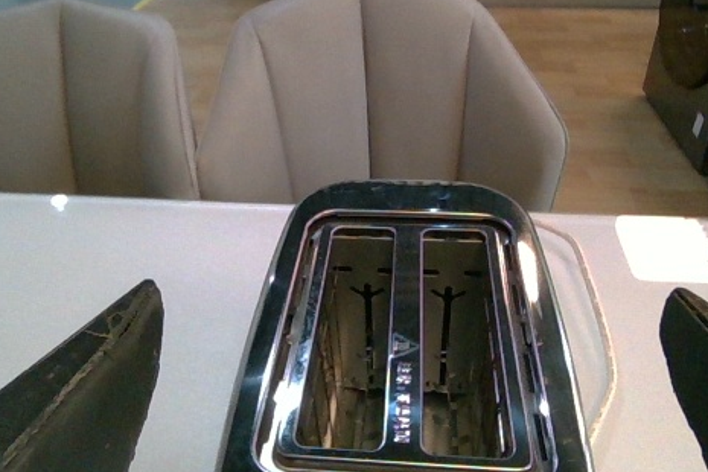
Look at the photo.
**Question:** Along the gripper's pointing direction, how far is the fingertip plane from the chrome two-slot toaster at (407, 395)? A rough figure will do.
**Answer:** 0.10 m

